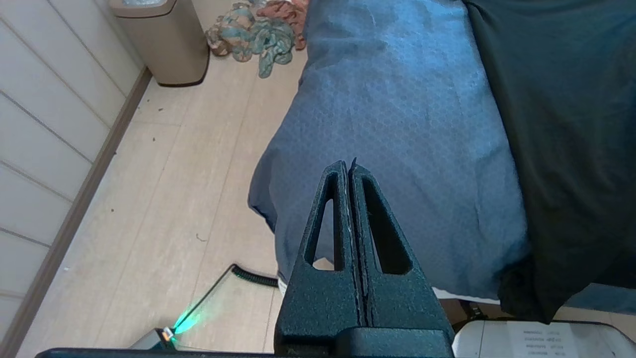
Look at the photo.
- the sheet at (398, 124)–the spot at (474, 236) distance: 16 cm.
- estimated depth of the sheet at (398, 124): 31 cm.
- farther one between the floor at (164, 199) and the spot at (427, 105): The floor at (164, 199).
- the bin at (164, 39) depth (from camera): 95 cm.
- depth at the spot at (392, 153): 30 cm.
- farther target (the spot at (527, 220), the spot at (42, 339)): The spot at (42, 339).
